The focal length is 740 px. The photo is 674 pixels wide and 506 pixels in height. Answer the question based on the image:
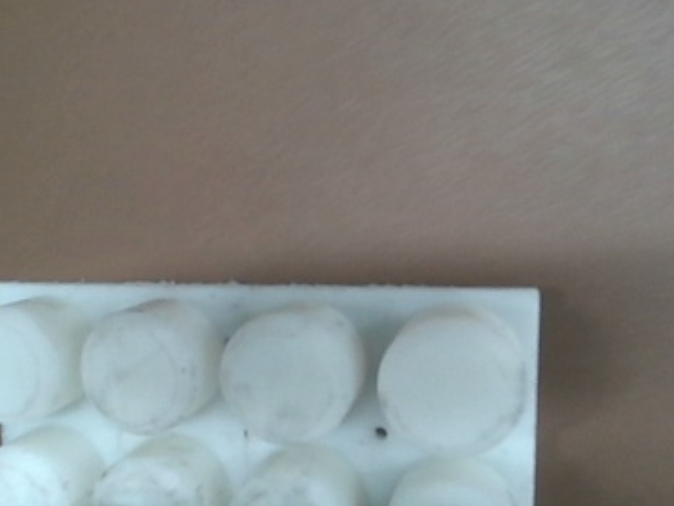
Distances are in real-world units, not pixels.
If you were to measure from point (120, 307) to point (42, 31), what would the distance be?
0.07m

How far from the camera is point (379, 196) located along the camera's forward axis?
15.5 centimetres

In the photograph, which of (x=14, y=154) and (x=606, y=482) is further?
(x=14, y=154)

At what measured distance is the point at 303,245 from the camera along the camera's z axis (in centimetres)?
16.0

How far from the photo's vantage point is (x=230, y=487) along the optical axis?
0.16 m

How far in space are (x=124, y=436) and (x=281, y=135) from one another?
0.251 ft

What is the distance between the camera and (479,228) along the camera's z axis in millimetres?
152

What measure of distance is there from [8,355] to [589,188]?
0.12 metres

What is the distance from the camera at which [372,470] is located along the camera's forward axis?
0.16 metres

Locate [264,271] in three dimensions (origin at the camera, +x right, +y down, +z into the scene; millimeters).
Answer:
(-16, 4, 163)

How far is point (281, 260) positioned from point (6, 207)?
70 mm

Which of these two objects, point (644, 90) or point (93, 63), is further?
point (93, 63)

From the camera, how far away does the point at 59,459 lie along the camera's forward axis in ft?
0.51

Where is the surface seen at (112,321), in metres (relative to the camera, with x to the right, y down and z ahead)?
(-0.047, 0.014, 0.151)

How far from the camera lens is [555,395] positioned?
0.497 feet

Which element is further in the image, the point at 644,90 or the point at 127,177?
the point at 127,177

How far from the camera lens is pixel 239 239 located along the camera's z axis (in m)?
0.16

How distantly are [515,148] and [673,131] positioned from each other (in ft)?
0.09

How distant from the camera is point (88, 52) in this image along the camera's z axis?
0.17 m

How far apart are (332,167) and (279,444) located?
61mm

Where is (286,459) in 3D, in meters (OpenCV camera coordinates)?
(-0.011, 0.044, 0.153)
